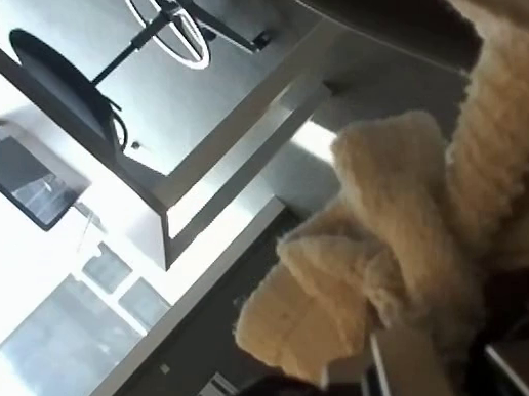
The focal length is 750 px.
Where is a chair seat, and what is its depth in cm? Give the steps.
Location: (82, 90)
Endpoints: (12, 31), (115, 129)
Apparent size = √((115 − 12)² + (129 − 31)²) = 142 px
Physical size ≈ 50.4 cm
Distance = focal length × physical size / apparent size = 750 × 50.4 / 142 = 266.2 cm
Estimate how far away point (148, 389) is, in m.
4.080
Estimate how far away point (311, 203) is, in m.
4.093
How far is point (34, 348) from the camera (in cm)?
505.0
